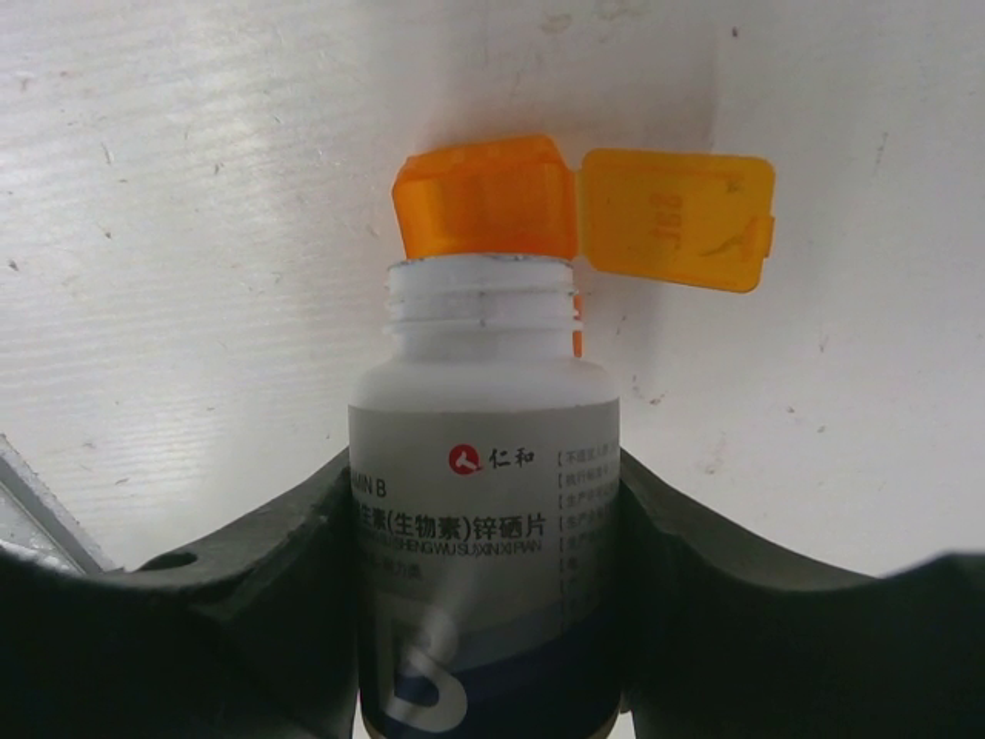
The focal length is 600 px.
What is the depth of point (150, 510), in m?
0.218
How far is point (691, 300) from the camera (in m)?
0.173
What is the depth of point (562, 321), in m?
0.103
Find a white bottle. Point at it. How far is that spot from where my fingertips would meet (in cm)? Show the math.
Where the fingertips would meet: at (489, 445), depth ≈ 14.9 cm
White bottle: at (484, 431), depth ≈ 9.2 cm
Forward = object depth - fingertip depth = 9.2 - 14.9 = -5.7 cm
Right of the fingertips ≈ 0.0 cm
Down from the fingertips ≈ -0.9 cm
Total distance = √(forward² + right² + down²) = √((-5.7)² + 0.0² + (-0.9)²) = 5.8 cm
